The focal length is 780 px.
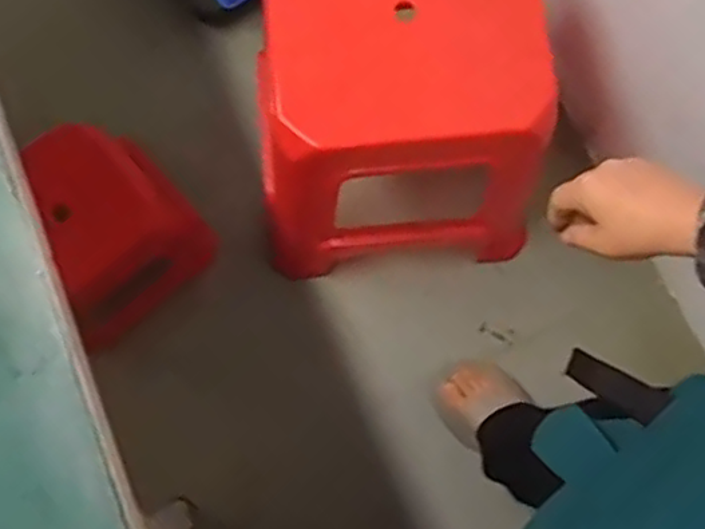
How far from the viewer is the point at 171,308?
1.240 metres

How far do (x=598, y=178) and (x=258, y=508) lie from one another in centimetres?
90.4

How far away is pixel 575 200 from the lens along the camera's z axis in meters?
0.538

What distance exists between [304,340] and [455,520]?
0.356m

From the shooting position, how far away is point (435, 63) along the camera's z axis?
0.809 m

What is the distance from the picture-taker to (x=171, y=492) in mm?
1240

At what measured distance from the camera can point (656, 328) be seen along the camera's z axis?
1.255m

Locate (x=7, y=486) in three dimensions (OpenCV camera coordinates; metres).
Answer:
(-0.209, 0.132, 0.489)

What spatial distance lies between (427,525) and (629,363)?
41.1 cm

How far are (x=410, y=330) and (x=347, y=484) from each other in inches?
10.18

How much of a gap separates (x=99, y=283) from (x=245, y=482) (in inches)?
15.17

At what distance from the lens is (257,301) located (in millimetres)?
1269

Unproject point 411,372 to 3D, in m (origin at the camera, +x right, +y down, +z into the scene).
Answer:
(0.095, 0.169, 1.289)

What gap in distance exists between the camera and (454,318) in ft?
4.303

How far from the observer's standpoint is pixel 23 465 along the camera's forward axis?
1.595ft

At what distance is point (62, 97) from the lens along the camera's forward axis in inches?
45.73

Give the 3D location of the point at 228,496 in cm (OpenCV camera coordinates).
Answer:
(-19.2, 35.1, 125.2)

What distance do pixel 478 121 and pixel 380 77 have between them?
115mm
